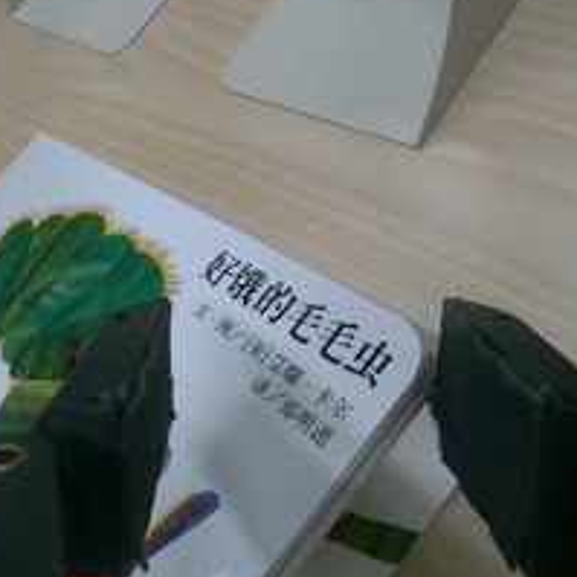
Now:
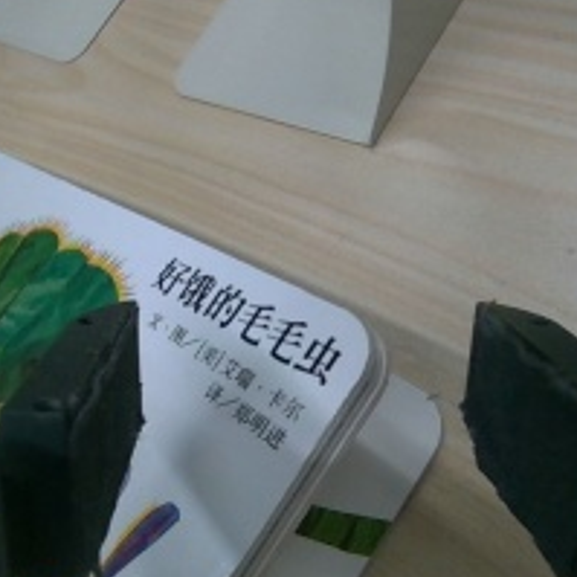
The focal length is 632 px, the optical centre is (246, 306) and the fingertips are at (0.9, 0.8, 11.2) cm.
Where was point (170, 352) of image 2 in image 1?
[216, 342]
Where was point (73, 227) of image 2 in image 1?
[120, 213]
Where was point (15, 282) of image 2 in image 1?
[59, 262]
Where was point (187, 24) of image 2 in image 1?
[234, 22]
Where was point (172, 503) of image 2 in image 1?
[212, 491]
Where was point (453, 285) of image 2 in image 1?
[498, 282]
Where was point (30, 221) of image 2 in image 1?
[76, 204]
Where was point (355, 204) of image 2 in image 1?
[401, 202]
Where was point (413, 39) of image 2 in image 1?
[465, 48]
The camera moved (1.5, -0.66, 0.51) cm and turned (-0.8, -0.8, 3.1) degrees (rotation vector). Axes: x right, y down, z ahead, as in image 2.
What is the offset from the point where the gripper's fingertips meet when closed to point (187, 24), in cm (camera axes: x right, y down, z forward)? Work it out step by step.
Same point in image 1: (234, 22)
Lens distortion: small
With the camera's turn undone = (234, 22) rotated by (0.8, 0.8, -3.1) degrees = (227, 12)
Disparity in x = 227 - 187 = 40 px
Pixels from centre = 227 - 246 = -19 px
Depth = (focal length * move right - pixels from centre * move ahead) / disparity = (632 * 1.5 - (-19) * 0.51) / 40 = (948 - (-9.69)) / 40 = 957.69 / 40 = 23.9 cm
Right of the camera = (x - centre x) * depth / focal length = (187 - 246) * 23.9 / 632 = -2.2 cm
Down from the camera = (y - centre y) * depth / focal length = (24 - 306) * 23.9 / 632 = -10.7 cm
Offset = (right, down, depth) - fingertips = (-2.2, -10.7, 23.9) - (0.9, 0.8, 11.2) = (-3.1, -11.5, 12.7) cm
Between the fingers? no
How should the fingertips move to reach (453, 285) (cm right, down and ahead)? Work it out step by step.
Same point in image 1: (498, 282)
Lens distortion: small
With the camera's turn undone = (498, 282) rotated by (0.8, 0.8, -3.1) degrees = (507, 259)
Disparity in x = 507 - 453 = 54 px
Pixels from centre = 507 - 246 = 261 px
Depth = (focal length * move right - pixels from centre * move ahead) / disparity = (632 * 1.5 - 261 * 0.51) / 54 = (948 - 133.11) / 54 = 814.89 / 54 = 15.1 cm
Right of the camera = (x - centre x) * depth / focal length = (453 - 246) * 15.1 / 632 = 4.9 cm
Down from the camera = (y - centre y) * depth / focal length = (285 - 306) * 15.1 / 632 = -0.5 cm
Offset = (right, down, depth) - fingertips = (4.9, -0.5, 15.1) - (0.9, 0.8, 11.2) = (4.0, -1.3, 3.9) cm
Between the fingers? no
